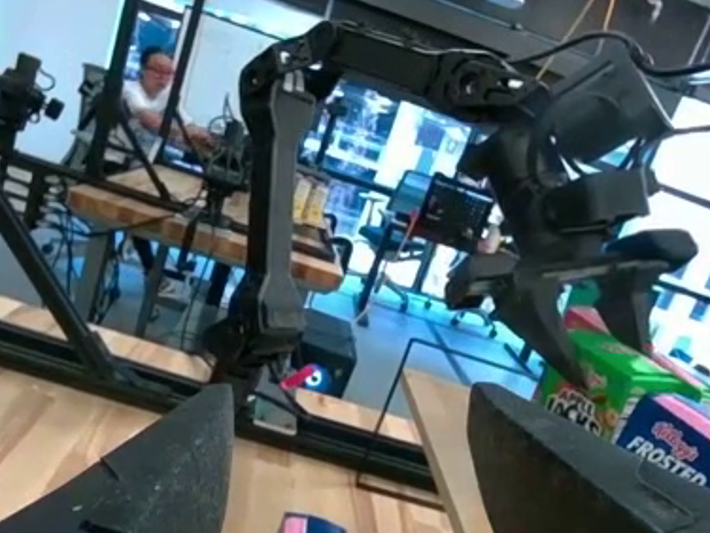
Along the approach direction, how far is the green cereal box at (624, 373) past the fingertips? approx. 25.6 centimeters
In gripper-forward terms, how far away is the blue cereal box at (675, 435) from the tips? approx. 17.5 centimeters
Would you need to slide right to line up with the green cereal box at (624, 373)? yep
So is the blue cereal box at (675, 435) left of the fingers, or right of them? right
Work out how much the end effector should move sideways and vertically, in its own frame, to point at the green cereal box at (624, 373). 19.1 centimeters right, 12.0 centimeters down
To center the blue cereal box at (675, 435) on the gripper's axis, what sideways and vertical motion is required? 17.8 centimeters right, 11.6 centimeters down
